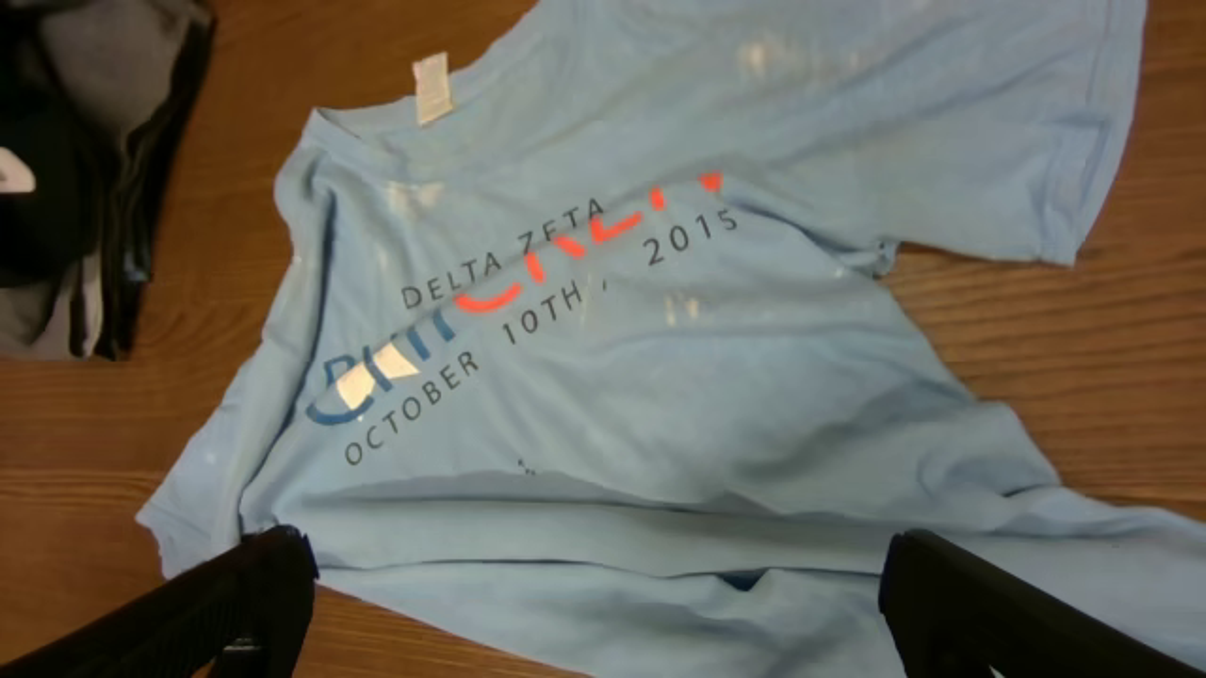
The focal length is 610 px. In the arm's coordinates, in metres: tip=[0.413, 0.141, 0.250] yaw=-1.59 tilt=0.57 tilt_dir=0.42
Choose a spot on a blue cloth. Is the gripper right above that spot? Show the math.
Blue cloth: pixel (605, 469)
Where the gripper would land: (720, 437)
Offset right in the picture ≈ -0.067 m
Offset up in the picture ≈ -0.021 m
Picture right, in the arm's axes = (cos(yaw), sin(yaw)) = (cos(-1.59), sin(-1.59)) = (-0.019, -1.000)
Picture up, in the arm's axes = (-sin(yaw), cos(yaw)) = (1.000, -0.019)
Move = offset right × picture right + offset up × picture up = -0.067 × (-0.019, -1.000) + (-0.021) × (1.000, -0.019) = (-0.020, 0.067) m
Goal = tip + move = (0.413, 0.141) + (-0.020, 0.067) = (0.393, 0.208) m
Distance to move = √((-0.020)² + 0.067²) = 0.070 m
Lined up (within 0.02 m)? 0.070 ≥ 0.02, so no
